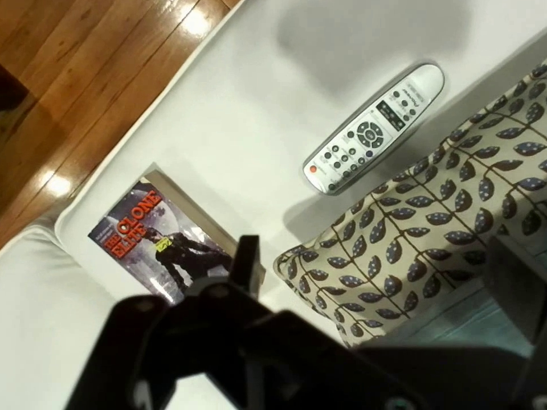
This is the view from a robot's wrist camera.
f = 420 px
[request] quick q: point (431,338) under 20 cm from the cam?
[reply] no
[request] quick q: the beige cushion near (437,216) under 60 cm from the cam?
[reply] yes
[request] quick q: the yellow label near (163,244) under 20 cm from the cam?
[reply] no
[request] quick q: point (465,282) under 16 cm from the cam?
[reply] no
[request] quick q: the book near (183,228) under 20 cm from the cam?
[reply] no
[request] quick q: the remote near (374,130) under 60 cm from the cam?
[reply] yes
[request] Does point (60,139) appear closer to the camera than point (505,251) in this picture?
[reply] no
